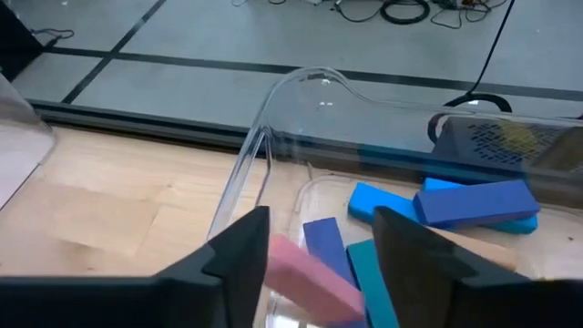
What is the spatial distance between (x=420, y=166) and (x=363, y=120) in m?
0.059

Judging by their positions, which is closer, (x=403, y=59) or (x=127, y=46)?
(x=403, y=59)

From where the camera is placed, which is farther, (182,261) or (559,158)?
(559,158)

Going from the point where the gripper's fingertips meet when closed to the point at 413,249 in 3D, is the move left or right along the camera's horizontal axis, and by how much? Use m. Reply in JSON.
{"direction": "right", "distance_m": 0.020}

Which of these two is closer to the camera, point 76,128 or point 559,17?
point 76,128

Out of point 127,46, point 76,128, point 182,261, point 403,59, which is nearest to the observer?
point 182,261

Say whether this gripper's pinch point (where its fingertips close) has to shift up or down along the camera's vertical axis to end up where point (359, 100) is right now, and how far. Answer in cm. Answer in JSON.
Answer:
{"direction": "up", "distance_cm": 6.8}

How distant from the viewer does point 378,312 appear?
182mm

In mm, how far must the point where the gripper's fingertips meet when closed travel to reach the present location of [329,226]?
112

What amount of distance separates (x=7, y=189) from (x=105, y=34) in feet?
7.827

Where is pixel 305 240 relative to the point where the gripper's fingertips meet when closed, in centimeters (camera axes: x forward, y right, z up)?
(10.7, -0.2, -3.6)

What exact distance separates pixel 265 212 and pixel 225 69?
70.51 inches

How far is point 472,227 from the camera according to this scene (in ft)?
0.701

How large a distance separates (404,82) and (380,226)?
5.217 ft

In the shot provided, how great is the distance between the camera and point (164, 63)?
6.056 ft

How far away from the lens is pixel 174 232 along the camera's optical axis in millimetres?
245

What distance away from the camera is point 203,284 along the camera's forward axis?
0.049m

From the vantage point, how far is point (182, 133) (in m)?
0.286

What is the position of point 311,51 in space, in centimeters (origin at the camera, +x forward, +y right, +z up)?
(174.4, 11.0, 67.4)

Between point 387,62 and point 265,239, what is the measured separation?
1721 millimetres

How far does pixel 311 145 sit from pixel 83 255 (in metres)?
0.212

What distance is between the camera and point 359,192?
0.232 meters

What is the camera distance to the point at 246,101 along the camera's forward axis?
1.567 m

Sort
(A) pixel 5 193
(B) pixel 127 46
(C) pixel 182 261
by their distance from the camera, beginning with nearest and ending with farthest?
(C) pixel 182 261 < (A) pixel 5 193 < (B) pixel 127 46

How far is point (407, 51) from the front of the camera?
1.655 meters

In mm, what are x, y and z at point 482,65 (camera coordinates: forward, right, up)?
(1540, 994, 528)

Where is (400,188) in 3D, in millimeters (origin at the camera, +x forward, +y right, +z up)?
(248, 90, -19)
